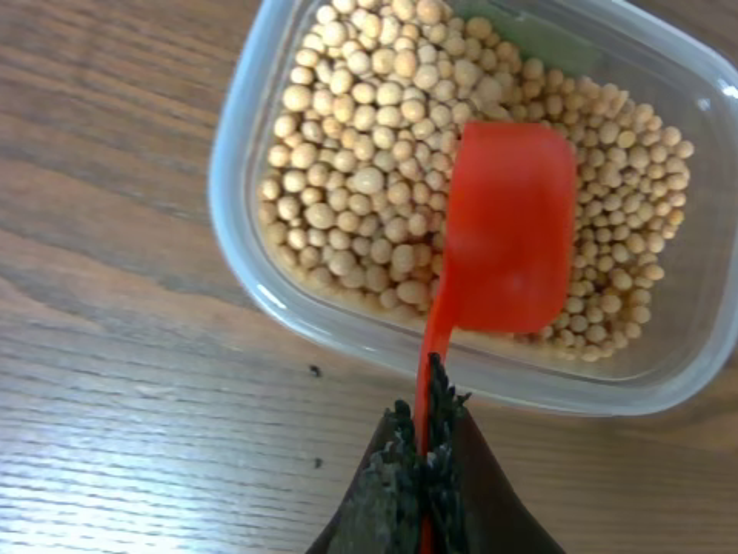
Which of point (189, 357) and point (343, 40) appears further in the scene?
point (189, 357)

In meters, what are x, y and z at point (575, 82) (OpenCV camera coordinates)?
(0.069, -0.065, 0.160)

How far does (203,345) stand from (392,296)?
3.43 inches

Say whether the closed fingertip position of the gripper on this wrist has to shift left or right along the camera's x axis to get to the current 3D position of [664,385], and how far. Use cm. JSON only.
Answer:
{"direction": "right", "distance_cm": 8.1}

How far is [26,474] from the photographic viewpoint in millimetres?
184

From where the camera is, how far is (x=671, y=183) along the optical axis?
0.541 feet

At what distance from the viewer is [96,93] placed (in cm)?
18.7

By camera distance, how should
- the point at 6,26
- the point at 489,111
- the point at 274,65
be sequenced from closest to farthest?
the point at 274,65 → the point at 489,111 → the point at 6,26

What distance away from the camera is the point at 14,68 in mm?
183

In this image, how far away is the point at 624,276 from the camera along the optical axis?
0.17 metres

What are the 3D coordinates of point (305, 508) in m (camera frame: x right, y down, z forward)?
(-0.025, 0.091, 0.198)

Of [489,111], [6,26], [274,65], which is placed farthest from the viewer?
[6,26]

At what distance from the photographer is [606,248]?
6.63 inches

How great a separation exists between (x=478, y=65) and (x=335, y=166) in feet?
0.18

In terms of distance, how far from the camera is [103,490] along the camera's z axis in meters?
0.19

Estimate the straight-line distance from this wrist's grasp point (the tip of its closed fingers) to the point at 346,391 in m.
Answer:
0.11

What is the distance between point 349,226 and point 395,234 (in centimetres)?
1.3

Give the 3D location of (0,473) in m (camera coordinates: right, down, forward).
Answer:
(-0.127, 0.068, 0.182)

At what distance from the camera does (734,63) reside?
0.23 metres

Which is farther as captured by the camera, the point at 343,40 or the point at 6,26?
the point at 6,26

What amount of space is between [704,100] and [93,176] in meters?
0.21

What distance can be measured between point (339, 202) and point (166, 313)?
0.09 m

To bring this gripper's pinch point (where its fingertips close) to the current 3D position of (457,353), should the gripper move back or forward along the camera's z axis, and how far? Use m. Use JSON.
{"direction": "forward", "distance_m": 0.048}

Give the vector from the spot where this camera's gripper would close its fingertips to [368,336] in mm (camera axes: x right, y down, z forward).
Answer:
(-8, -19, 37)

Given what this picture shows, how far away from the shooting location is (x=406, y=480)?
0.07 meters

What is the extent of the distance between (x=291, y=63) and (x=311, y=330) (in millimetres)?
70

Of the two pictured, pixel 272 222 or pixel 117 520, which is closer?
pixel 272 222
